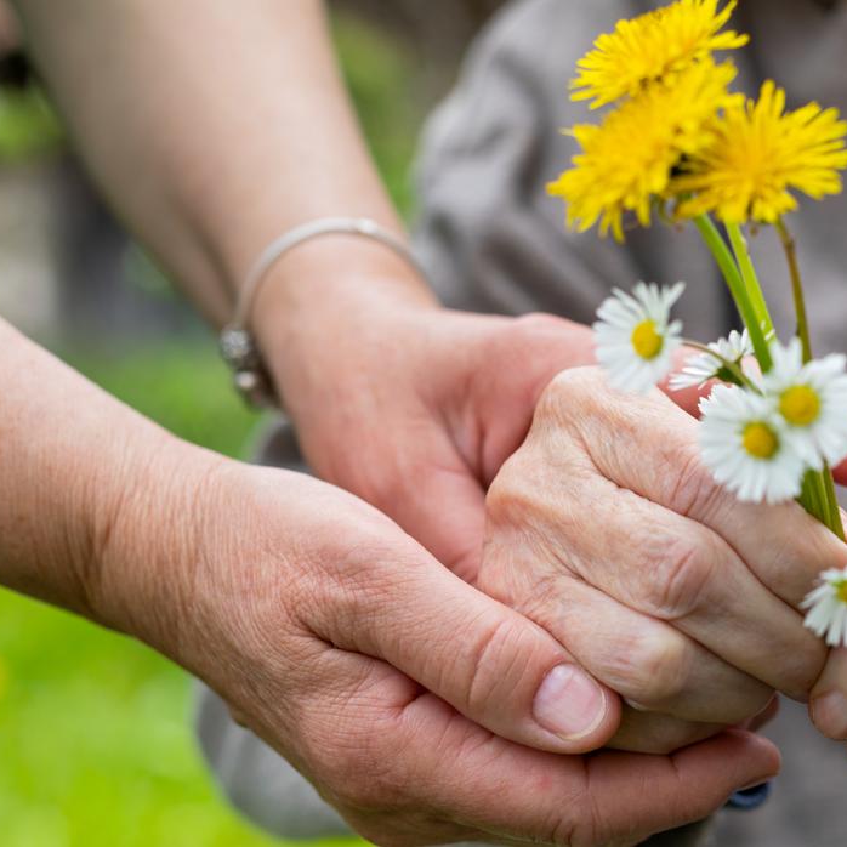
Please verify whether the lens is less than 0.2 m from the green flower stem at x=737, y=290. (Y/N) -> N
Please verify whether the lens is less than 0.7 m from the yellow dandelion at x=641, y=148. (Y/N) -> Y
Please verify whether the lens is less than 1 m from the point at x=266, y=56. (Y/N) -> Y
Please verify whether the lens is less than 0.3 m from the point at x=268, y=279. (Y/N) -> N
Please verify whether the lens is less than 0.4 m from the silver bracelet. (Y/N) -> N
